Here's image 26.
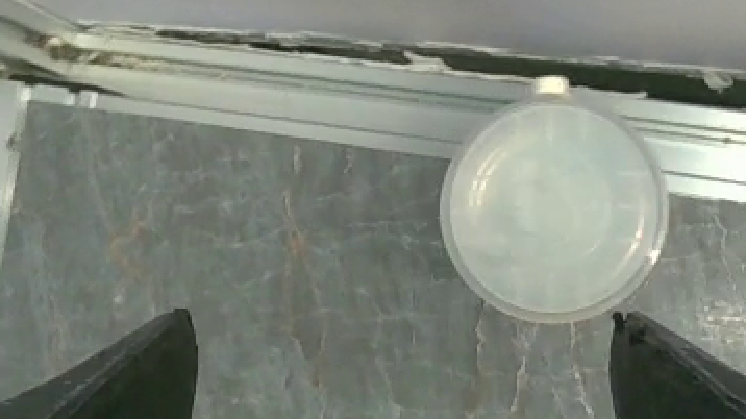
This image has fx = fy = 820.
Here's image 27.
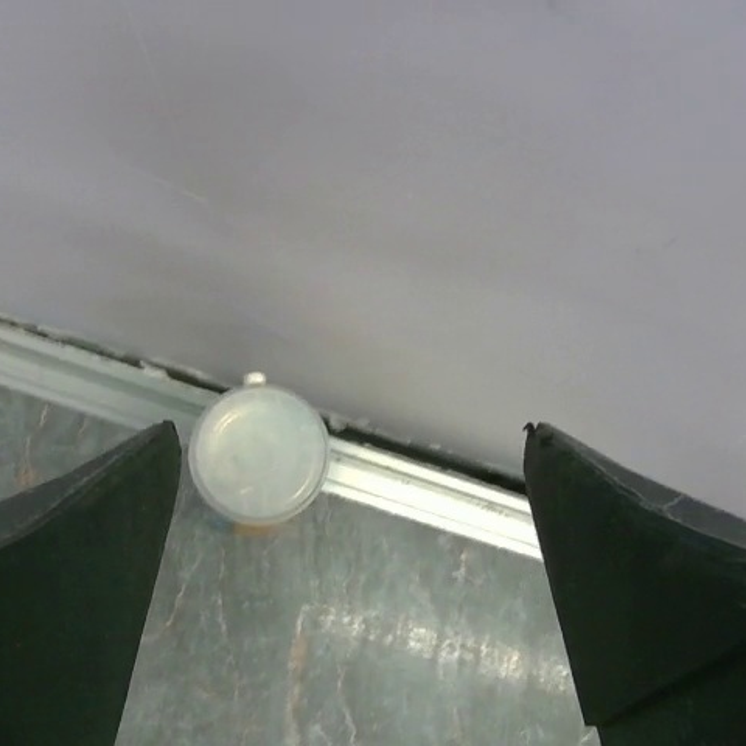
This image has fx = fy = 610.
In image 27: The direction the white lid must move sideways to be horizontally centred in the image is right.
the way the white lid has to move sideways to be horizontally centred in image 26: left.
